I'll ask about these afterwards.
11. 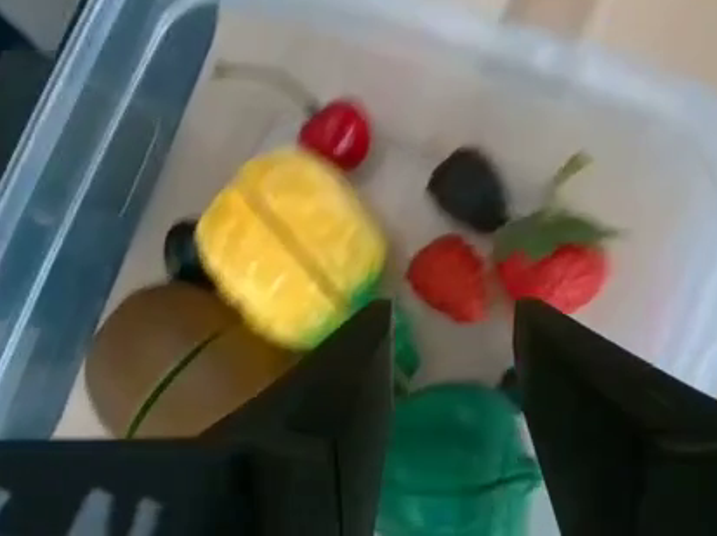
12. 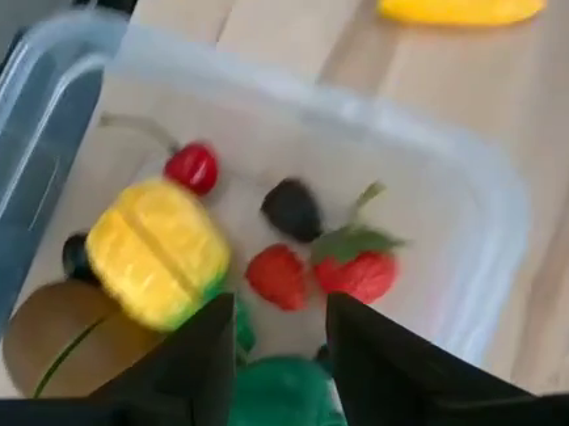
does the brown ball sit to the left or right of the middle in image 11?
Left.
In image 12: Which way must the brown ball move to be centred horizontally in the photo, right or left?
Right.
